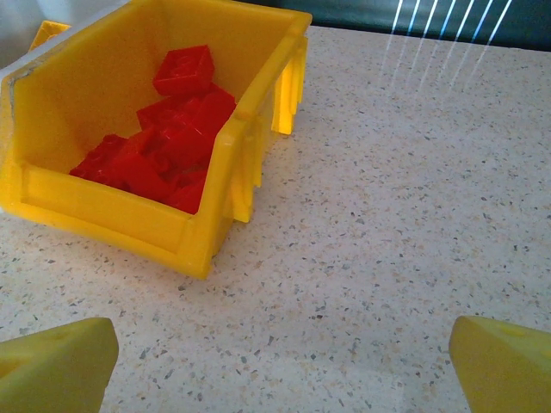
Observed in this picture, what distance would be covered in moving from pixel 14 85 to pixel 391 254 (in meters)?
0.21

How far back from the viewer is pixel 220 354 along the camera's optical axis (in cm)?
16.1

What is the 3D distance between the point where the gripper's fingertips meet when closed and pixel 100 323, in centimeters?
4.8

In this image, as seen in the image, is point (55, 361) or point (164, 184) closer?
point (55, 361)

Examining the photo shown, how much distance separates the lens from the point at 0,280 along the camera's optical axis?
7.14 inches

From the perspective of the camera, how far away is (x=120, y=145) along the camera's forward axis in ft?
0.69

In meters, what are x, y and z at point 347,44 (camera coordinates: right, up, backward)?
(0.077, 0.181, -0.365)

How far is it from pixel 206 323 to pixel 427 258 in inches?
5.15

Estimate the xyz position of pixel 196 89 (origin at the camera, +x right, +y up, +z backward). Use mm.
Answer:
(-55, 83, -231)

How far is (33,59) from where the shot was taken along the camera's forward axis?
0.17 m

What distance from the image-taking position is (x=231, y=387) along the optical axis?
15.2 centimetres

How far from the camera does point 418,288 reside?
0.608 feet

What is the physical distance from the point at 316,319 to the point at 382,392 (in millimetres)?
44

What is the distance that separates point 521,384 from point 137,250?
149mm

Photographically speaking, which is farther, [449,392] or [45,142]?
[45,142]

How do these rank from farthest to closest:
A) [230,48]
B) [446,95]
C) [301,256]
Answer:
[446,95]
[230,48]
[301,256]

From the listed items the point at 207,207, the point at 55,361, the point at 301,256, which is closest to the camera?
the point at 55,361

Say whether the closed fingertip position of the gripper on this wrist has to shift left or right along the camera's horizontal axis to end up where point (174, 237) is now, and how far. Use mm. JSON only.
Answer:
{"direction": "left", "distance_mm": 49}

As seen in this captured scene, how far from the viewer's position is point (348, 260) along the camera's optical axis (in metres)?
0.20

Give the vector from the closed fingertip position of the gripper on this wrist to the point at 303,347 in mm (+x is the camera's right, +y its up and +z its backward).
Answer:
(12, -33, -71)

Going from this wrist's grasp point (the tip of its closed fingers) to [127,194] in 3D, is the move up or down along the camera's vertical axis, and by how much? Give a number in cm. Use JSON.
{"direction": "up", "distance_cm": 4.2}

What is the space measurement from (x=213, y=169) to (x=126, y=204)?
50mm

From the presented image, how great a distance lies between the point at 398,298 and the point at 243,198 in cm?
10.1

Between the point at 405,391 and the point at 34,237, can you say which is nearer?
the point at 405,391

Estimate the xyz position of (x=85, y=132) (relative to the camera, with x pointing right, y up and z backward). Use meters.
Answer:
(-0.117, 0.047, -0.205)

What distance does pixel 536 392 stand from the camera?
6.4 centimetres

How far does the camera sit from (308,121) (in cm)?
27.7
